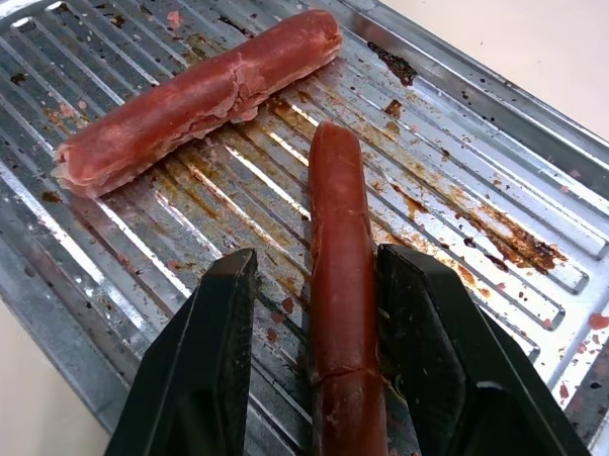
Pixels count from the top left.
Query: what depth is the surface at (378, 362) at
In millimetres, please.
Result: Approximately 89 mm.
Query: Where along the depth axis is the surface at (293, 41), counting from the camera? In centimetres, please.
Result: Approximately 12.4 cm.
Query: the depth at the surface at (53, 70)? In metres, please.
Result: Approximately 0.136 m.
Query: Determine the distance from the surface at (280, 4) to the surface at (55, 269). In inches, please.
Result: Approximately 4.8 in.
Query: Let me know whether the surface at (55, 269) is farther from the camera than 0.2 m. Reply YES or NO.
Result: NO.
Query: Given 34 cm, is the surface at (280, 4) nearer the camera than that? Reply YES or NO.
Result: YES.
